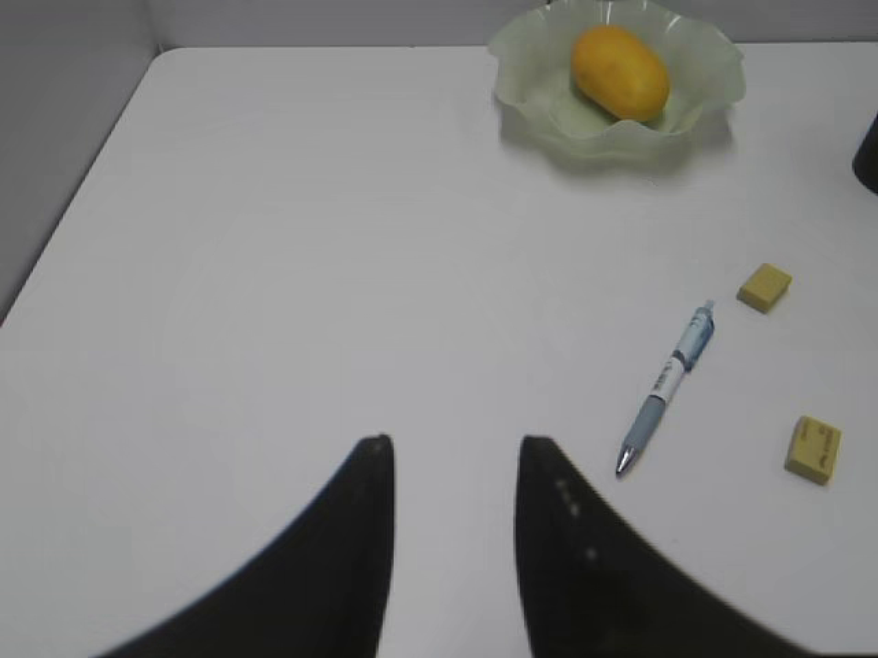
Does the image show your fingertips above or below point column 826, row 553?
above
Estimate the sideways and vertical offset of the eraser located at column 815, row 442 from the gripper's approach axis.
20.6 cm right / 13.6 cm down
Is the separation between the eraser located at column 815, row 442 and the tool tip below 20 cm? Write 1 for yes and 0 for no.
0
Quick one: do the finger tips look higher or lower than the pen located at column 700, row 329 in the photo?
lower
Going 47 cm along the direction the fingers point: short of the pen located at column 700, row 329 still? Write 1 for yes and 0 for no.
0
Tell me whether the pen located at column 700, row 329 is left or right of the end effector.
right
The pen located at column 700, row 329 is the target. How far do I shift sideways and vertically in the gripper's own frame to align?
16.3 cm right / 9.8 cm down
